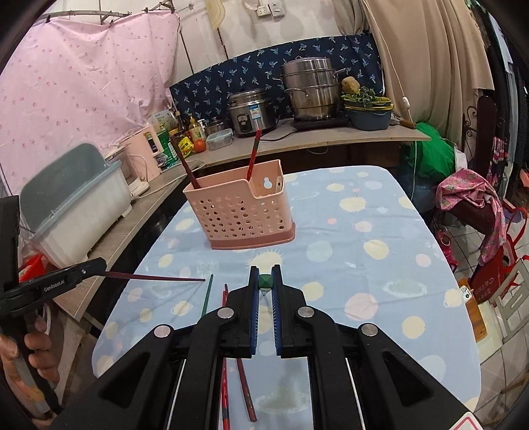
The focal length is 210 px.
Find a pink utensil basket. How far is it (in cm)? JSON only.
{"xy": [239, 214], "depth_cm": 36.9}
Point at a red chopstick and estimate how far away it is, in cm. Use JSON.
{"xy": [258, 135], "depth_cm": 34.5}
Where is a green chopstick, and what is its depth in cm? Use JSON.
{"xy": [206, 300], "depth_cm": 32.9}
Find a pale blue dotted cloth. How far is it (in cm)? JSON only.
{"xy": [364, 259], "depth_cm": 31.0}
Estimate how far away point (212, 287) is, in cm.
35.3
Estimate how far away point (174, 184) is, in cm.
69.7
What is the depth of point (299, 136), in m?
0.881
